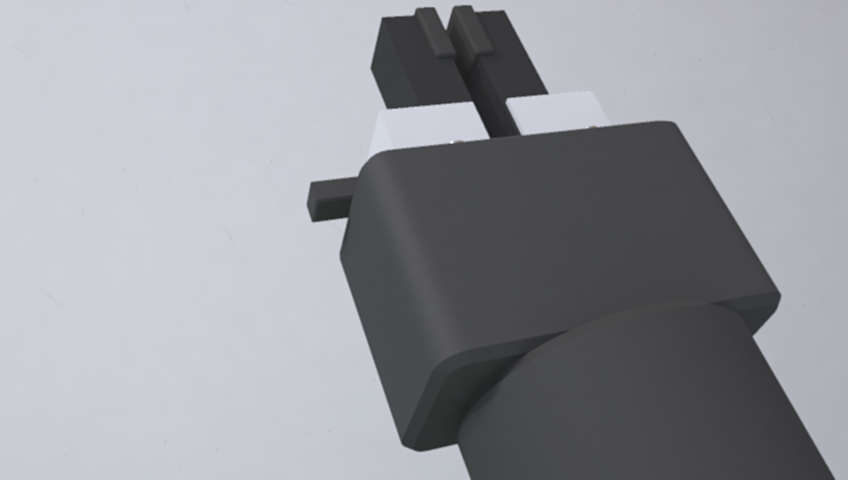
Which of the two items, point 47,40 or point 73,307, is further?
point 47,40

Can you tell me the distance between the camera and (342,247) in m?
0.22

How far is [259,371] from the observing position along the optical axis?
124.0 cm

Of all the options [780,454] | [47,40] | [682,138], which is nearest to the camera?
[780,454]

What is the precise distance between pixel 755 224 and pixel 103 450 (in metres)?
0.90

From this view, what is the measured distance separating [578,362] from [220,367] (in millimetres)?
1116

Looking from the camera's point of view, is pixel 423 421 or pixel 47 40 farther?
pixel 47 40

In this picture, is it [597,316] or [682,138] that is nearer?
[597,316]

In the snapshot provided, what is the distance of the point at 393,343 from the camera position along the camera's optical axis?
0.20m

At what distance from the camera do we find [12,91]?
1.40 m

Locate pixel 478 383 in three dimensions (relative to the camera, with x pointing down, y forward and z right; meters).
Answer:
(0.028, 0.186, 0.010)

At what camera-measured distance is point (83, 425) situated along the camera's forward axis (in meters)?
1.21

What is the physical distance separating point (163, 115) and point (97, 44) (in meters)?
0.16

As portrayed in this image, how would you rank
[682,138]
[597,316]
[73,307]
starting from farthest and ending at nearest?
[73,307] > [682,138] > [597,316]

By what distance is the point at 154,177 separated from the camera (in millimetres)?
1346

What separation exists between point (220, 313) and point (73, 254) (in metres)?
0.22

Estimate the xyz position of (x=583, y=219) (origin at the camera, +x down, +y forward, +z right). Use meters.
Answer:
(-0.004, 0.202, 0.033)

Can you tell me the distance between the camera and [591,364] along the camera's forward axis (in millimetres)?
172

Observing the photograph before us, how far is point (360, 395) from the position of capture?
1229mm

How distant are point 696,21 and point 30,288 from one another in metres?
1.02

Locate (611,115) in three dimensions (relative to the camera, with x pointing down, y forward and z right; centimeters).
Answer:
(-17.8, 138.7, 26.8)

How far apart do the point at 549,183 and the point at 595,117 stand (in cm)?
3.9

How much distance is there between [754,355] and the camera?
7.17 inches
